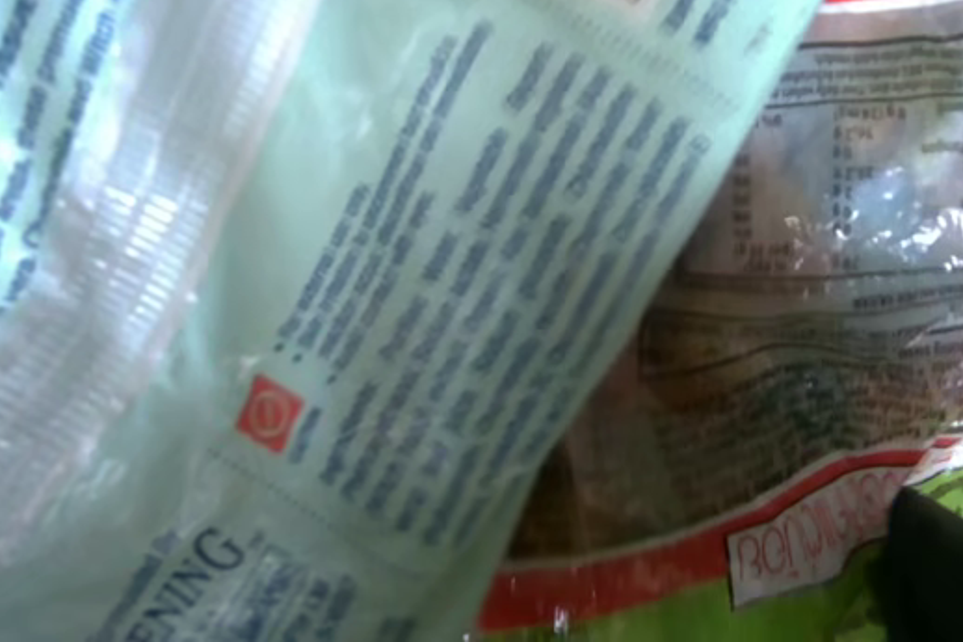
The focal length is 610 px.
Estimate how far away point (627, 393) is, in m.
0.099
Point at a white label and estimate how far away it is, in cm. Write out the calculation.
Position in the image: (791, 551)
Endpoints: (801, 500), (838, 571)
Span in the image = sqrt((838 - 801)^2 + (571 - 500)^2) = 80 px
Real span ≈ 1.3 cm
Distance = focal length * real span / span in the image = 610 * 1.3 / 80 = 9.9 cm
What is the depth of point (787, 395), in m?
0.098
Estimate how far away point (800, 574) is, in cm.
9.5
